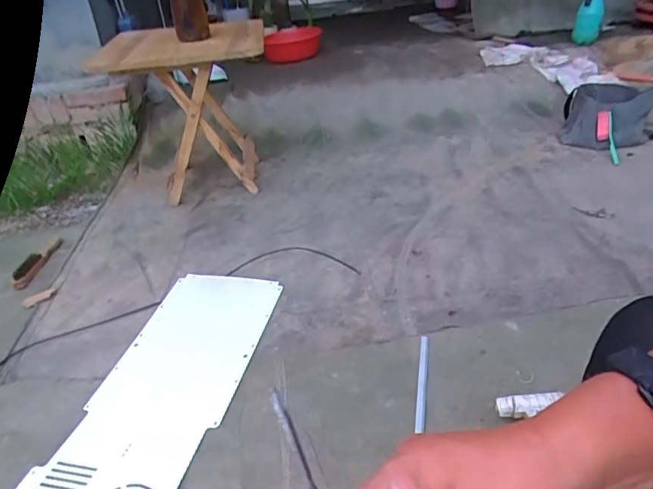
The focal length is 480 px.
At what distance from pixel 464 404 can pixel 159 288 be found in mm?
791

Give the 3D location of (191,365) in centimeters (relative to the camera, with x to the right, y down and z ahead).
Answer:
(-27.8, 24.9, 99.8)

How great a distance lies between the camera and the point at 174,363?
1.00m

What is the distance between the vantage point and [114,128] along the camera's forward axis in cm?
188.6

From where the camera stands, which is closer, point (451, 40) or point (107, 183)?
point (107, 183)

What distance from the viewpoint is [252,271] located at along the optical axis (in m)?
1.28

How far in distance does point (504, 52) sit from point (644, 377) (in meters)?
2.10

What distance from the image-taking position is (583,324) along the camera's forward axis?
1.01 meters

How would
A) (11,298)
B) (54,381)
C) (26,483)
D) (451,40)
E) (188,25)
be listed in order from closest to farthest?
(26,483) < (54,381) < (11,298) < (188,25) < (451,40)

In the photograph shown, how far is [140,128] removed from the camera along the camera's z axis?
214.7 centimetres

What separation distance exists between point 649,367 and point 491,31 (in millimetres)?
2277

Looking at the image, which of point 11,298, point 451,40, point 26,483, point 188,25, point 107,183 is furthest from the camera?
point 451,40

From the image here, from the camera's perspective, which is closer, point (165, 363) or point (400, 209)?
point (165, 363)

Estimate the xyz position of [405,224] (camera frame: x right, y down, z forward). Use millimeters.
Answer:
(233, -59, 1416)

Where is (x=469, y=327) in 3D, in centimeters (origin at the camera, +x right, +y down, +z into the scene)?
(30.5, 17.7, 103.0)

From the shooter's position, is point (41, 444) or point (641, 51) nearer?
point (41, 444)

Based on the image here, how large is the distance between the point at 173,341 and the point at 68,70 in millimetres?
1342

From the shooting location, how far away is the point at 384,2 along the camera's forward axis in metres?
2.36

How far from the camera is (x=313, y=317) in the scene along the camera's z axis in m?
1.14

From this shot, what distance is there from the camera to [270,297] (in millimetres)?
1202

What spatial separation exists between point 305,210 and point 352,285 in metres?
0.42

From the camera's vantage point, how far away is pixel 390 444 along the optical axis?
0.82m

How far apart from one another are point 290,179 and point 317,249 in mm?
461
